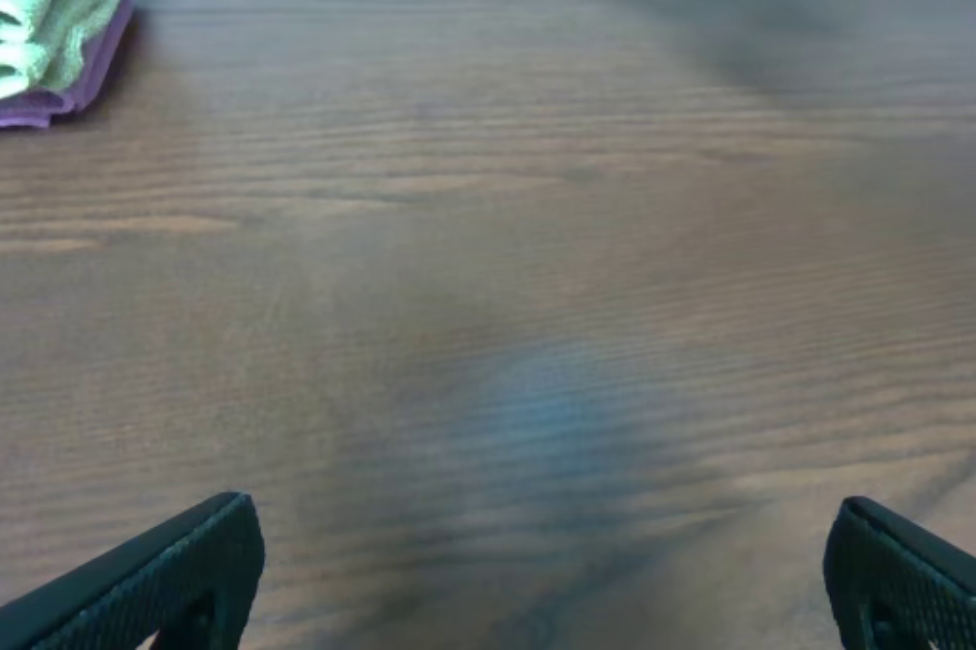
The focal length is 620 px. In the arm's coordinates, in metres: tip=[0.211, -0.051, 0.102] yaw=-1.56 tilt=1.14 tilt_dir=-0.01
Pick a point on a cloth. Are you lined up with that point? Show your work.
Cloth: at (29, 109)
Going straight down, the gripper lands: below the image
Gap right in the image ≈ -0.256 m
Gap up in the image ≈ 0.241 m
Image right, in the arm's axes = (cos(yaw), sin(yaw)) = (cos(-1.56), sin(-1.56)) = (0.011, -1.000)
Image up, in the arm's axes = (-sin(yaw), cos(yaw)) = (1.000, 0.011)
Move = gap right × image right + gap up × image up = -0.256 × (0.011, -1.000) + 0.241 × (1.000, 0.011) = (0.238, 0.259) m
Goal = tip + move = (0.211, -0.051) + (0.238, 0.259) = (0.449, 0.208) m
Length of the move = √(0.238² + 0.259²) = 0.352 m
Lined up (within 0.02 m)? 0.352 ≥ 0.02, so no
